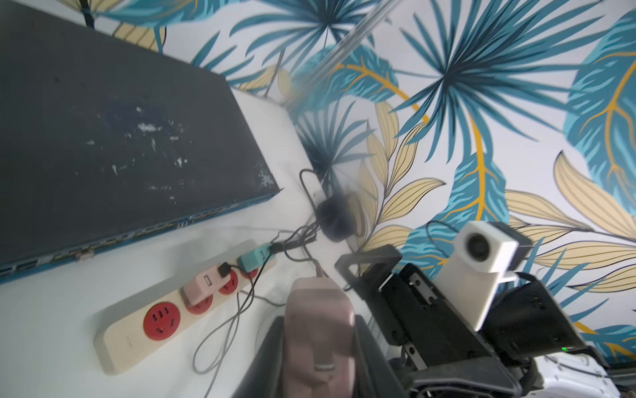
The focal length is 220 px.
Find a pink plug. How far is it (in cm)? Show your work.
Pixel: (199, 286)
Edges: (201, 272), (214, 293)
Size in pixels = √((214 - 201)² + (293 - 272)²) = 25 px
Real size ≈ 2.8 cm
Distance from the camera = focal length · real size / size in pixels = 220 · 2.8 / 25 = 24.6 cm
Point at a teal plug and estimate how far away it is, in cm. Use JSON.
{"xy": [254, 258], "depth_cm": 33.1}
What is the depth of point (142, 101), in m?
0.331
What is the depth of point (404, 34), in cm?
64.0
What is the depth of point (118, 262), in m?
0.265
